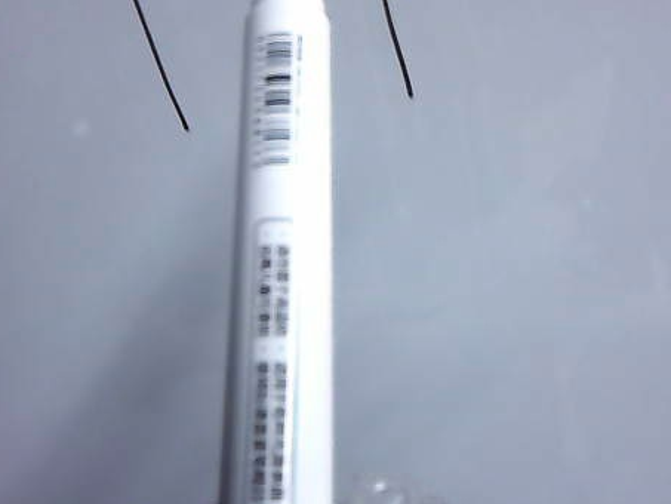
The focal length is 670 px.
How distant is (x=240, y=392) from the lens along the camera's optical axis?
0.088 metres

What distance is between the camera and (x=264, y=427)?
85mm

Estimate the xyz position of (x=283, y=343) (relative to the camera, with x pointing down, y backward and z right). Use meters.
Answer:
(0.012, -0.090, -0.007)

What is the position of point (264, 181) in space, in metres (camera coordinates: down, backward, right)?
(-0.010, -0.099, -0.010)

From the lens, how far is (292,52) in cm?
10.6

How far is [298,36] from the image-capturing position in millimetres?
108

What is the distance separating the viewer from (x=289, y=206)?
9.8cm

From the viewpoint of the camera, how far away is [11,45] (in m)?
0.263

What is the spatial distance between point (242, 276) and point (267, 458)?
25mm

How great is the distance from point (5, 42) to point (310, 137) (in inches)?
8.35

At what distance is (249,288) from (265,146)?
0.022m

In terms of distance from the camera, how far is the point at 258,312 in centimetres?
9.2

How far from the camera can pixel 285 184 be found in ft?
0.323

